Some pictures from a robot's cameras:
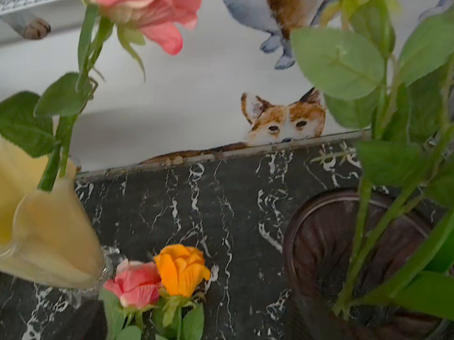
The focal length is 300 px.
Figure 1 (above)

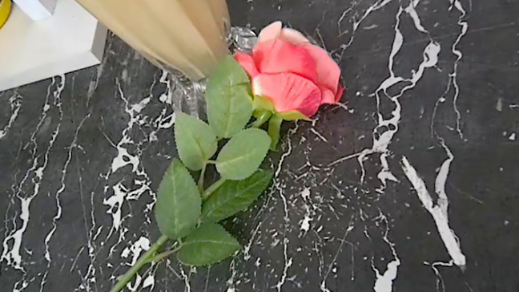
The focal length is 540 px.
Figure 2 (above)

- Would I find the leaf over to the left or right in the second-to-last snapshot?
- Left
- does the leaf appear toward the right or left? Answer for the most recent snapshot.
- Left
